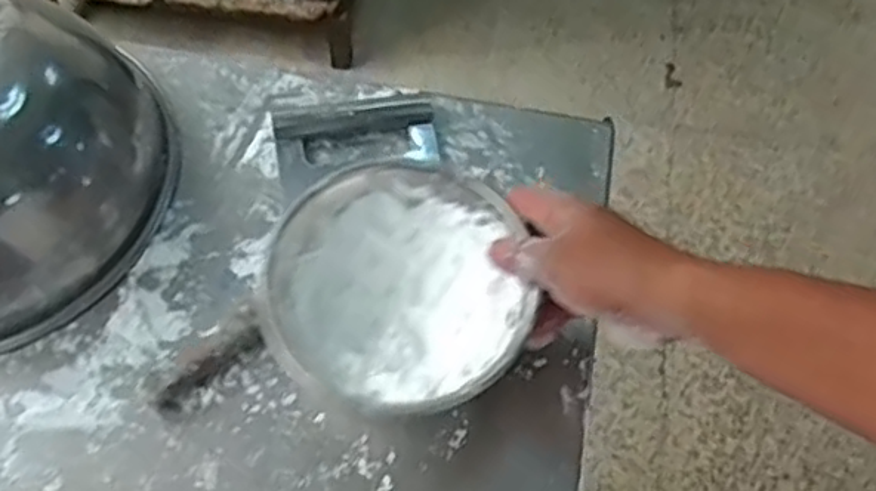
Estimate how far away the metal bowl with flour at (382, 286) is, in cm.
56.6
